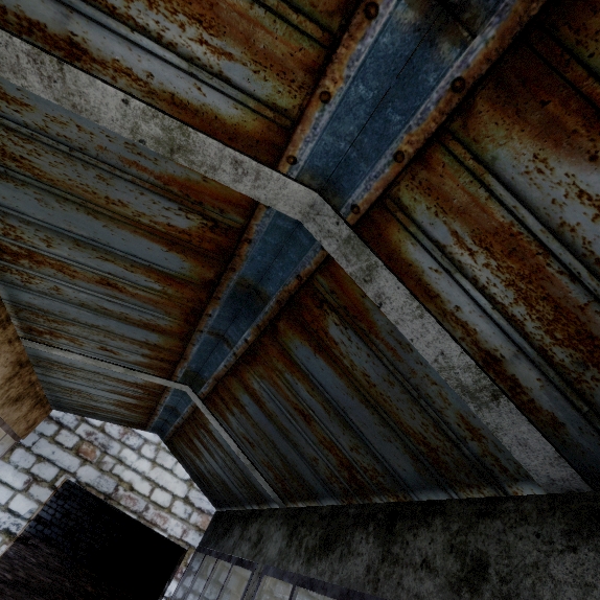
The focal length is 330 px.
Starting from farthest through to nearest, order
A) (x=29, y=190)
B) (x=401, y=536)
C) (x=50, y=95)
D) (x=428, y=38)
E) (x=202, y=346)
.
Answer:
(x=202, y=346) > (x=401, y=536) > (x=29, y=190) > (x=50, y=95) > (x=428, y=38)

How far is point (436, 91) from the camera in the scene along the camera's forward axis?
3.77ft

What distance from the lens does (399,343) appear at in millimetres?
1761

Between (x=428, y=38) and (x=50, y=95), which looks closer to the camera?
(x=428, y=38)

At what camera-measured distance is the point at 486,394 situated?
5.11 ft

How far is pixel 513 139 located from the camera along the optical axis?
108cm

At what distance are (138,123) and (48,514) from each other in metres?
24.8

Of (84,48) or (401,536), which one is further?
(401,536)

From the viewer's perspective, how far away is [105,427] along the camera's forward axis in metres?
6.14

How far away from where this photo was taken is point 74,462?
5711mm

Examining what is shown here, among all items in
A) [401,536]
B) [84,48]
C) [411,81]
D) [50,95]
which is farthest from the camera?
[401,536]

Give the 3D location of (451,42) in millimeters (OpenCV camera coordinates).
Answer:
(484, -827, 1064)

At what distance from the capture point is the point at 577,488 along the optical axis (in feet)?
4.90

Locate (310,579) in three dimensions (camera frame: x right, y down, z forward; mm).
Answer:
(88, 2253, 2720)

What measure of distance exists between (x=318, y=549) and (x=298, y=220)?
2789 millimetres

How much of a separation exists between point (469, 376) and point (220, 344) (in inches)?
83.9

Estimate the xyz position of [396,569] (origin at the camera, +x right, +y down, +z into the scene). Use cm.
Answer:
(60, 166, 208)

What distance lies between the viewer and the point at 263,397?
3.00 metres

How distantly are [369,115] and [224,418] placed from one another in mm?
3481

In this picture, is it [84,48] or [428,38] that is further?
[84,48]

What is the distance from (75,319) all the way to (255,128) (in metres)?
2.62

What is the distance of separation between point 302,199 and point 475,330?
100 cm

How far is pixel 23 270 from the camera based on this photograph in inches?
98.9
